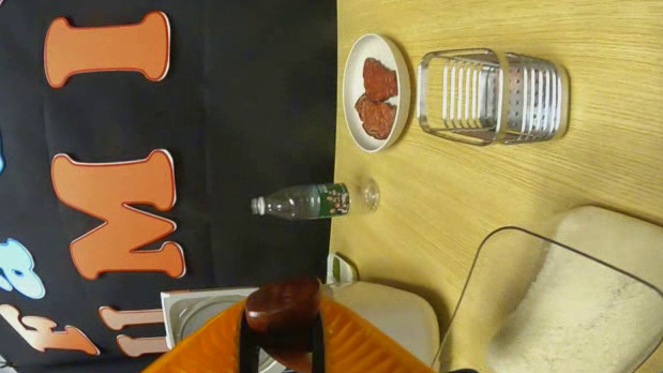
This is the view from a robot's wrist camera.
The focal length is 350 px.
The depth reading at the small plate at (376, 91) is 20 inches.
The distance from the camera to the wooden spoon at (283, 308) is 4 inches.
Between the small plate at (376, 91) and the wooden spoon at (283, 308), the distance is 18 inches.
